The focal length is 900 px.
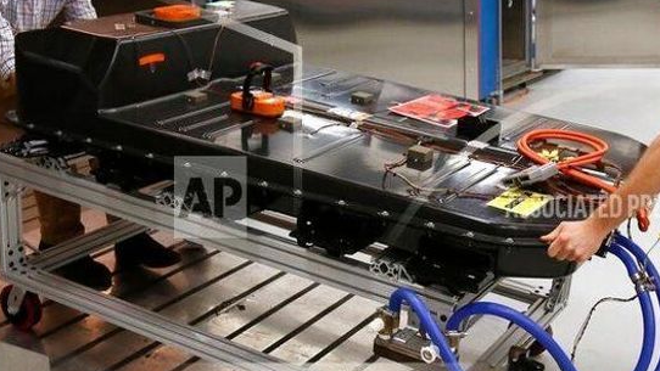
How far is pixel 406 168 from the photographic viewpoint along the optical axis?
2013mm

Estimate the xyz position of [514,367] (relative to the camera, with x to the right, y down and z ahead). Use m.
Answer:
(0.43, 0.42, 2.05)

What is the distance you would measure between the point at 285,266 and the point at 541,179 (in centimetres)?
65

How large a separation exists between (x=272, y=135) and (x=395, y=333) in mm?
578

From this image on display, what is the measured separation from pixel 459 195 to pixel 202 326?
4.11ft

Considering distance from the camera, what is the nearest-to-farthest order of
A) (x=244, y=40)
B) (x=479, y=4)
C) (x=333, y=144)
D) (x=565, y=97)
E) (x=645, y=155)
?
(x=645, y=155) < (x=333, y=144) < (x=244, y=40) < (x=479, y=4) < (x=565, y=97)

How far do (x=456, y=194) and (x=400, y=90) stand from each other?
78 centimetres

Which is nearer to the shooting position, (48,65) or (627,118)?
(48,65)

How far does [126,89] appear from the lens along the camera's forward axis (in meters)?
2.37

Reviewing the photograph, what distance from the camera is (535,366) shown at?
2.04 meters

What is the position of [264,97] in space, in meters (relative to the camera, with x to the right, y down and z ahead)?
(-0.16, -0.22, 2.32)

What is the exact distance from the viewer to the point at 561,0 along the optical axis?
5873 millimetres

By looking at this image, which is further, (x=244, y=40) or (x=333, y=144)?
(x=244, y=40)

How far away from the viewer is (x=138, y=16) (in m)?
2.66

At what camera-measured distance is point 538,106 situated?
5.87 meters

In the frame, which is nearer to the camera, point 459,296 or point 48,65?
point 459,296

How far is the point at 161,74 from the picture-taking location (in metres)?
2.45

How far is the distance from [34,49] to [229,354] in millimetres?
949

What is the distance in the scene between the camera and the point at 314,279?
214 centimetres

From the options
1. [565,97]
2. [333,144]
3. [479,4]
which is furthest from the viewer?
[565,97]

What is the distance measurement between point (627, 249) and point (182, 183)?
107cm

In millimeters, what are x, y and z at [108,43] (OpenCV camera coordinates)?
(-554, -361, 2344)

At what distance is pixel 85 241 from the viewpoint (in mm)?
2937
